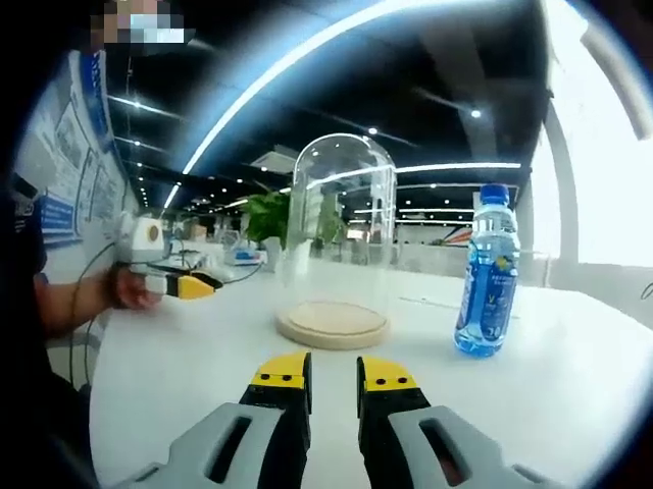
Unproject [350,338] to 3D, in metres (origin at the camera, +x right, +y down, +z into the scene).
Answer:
(0.018, 0.102, 0.234)

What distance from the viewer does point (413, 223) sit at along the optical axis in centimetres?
487.8

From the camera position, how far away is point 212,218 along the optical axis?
4688 mm

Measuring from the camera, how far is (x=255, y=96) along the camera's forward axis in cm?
228.1

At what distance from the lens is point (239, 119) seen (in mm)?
2762

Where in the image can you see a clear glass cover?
[343, 229]

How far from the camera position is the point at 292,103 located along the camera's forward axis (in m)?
2.486

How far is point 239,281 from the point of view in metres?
0.550

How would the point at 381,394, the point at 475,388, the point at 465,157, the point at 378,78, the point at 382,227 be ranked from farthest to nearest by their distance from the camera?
the point at 465,157 > the point at 378,78 > the point at 382,227 > the point at 475,388 > the point at 381,394

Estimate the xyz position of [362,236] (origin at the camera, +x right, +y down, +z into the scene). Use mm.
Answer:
(36, -17, 279)

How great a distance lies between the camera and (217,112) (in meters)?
2.421

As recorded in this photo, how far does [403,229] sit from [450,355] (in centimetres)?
497.7

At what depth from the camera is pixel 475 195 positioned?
415.3 cm

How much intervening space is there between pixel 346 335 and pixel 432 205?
17.033 feet

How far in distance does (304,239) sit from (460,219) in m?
5.300

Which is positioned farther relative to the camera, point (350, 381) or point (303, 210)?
point (303, 210)

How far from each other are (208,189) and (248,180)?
1.082m

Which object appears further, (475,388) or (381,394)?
(475,388)
